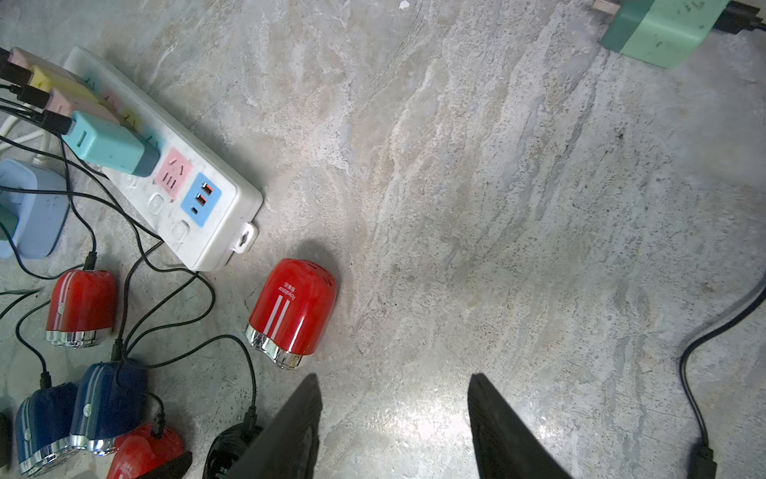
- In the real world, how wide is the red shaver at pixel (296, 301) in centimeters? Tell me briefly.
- Around 5.3 cm, I'd say.
